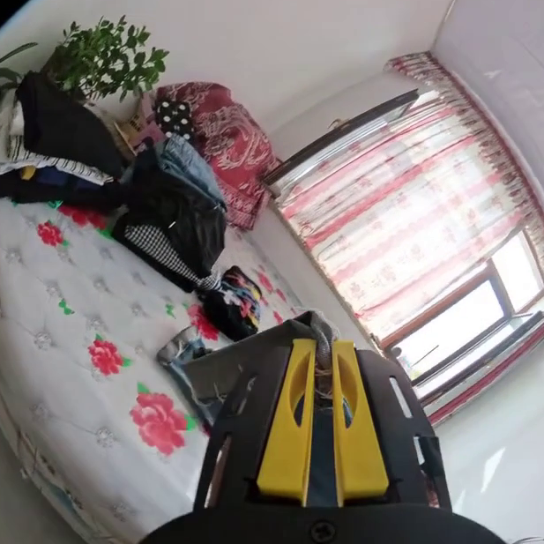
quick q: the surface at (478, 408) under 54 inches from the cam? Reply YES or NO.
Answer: NO
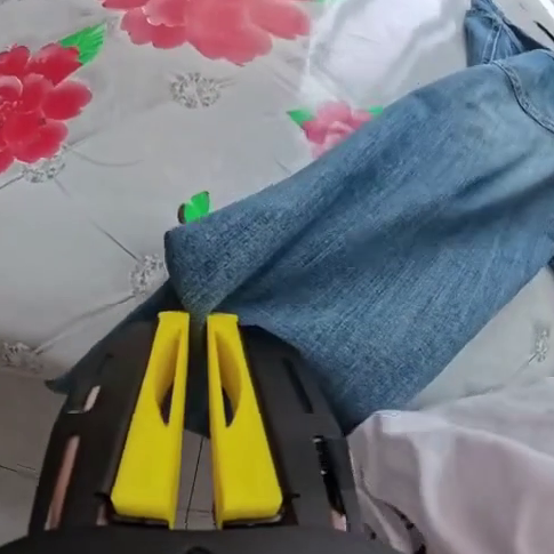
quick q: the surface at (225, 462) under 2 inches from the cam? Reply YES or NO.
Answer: NO
